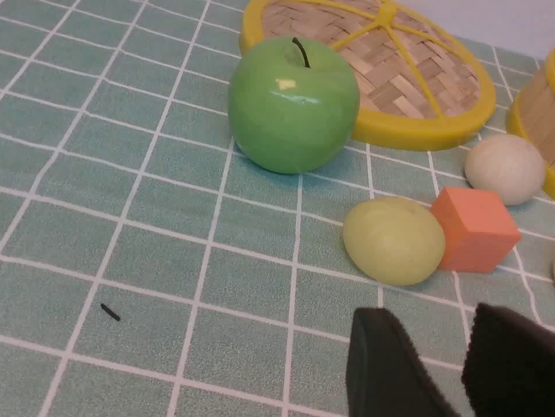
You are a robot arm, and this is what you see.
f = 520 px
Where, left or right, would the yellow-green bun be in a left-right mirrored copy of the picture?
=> Left.
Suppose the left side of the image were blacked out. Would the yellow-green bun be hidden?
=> No.
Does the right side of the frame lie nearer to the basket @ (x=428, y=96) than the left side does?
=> Yes.
